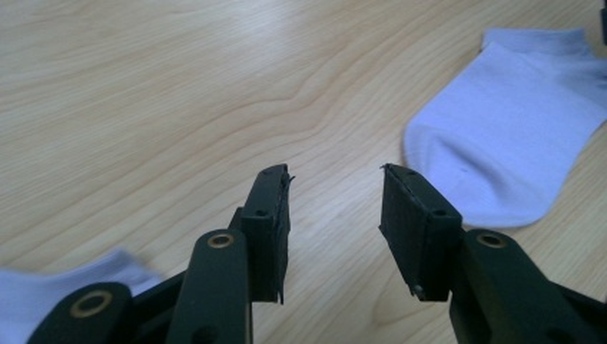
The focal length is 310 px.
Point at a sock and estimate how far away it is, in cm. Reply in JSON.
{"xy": [498, 135], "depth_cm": 17.9}
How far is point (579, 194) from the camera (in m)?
0.165
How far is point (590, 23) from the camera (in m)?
0.235
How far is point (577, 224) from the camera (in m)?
0.157
